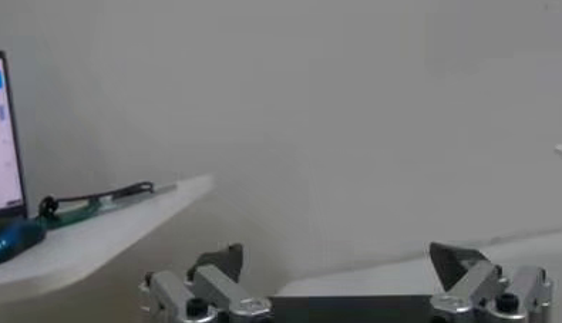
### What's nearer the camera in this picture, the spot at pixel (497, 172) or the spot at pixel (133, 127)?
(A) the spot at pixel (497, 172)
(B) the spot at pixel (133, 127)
(A) the spot at pixel (497, 172)

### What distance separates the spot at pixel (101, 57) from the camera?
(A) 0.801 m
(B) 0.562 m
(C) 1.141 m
(A) 0.801 m

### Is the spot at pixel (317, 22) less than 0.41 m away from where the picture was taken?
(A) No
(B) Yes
(A) No

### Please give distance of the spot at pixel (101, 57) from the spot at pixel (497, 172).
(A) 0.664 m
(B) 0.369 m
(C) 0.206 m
(A) 0.664 m

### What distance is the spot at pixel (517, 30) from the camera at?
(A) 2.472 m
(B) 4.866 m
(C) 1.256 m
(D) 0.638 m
(D) 0.638 m

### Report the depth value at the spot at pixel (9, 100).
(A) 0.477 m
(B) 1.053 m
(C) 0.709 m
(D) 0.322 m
(C) 0.709 m

